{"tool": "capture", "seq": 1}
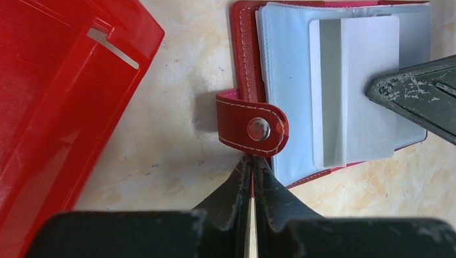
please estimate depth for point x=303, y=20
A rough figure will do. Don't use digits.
fourteen centimetres
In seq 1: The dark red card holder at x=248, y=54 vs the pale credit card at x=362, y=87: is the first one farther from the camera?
no
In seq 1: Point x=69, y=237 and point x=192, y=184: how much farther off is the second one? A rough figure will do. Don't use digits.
eleven centimetres
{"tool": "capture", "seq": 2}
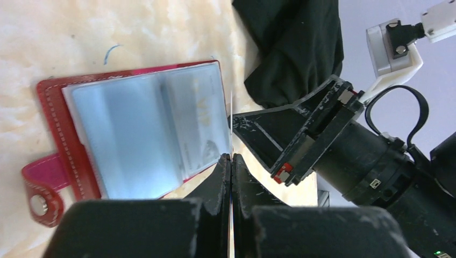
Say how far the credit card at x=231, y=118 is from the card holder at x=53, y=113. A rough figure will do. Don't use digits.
sixteen centimetres
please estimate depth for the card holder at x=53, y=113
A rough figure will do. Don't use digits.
thirteen centimetres
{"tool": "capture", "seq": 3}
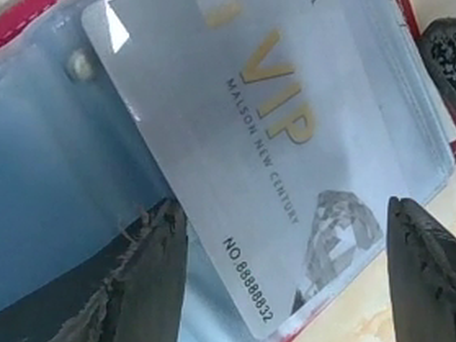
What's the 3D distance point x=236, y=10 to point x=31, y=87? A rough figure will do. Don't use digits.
five centimetres
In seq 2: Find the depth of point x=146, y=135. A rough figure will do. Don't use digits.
seventeen centimetres
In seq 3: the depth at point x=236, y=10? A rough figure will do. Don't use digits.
fifteen centimetres
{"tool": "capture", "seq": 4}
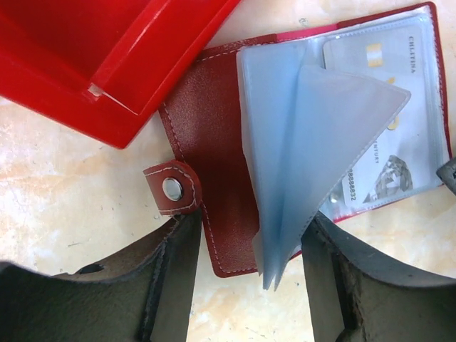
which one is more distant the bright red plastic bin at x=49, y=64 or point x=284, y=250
point x=284, y=250
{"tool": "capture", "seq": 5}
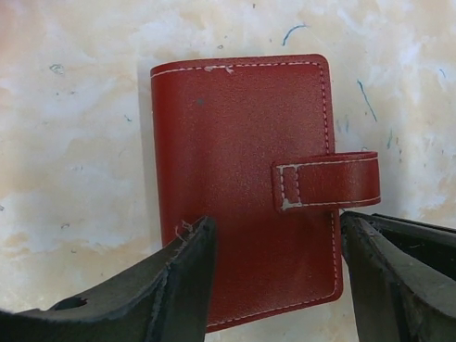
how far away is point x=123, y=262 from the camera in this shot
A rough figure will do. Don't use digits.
sixteen centimetres
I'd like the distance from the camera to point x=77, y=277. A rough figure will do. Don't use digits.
sixteen centimetres
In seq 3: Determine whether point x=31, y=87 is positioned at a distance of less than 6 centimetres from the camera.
no
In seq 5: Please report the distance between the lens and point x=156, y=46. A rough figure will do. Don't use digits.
eighteen centimetres
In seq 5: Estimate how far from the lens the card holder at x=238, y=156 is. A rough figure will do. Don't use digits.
sixteen centimetres
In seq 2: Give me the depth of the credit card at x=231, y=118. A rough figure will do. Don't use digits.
twenty-five centimetres
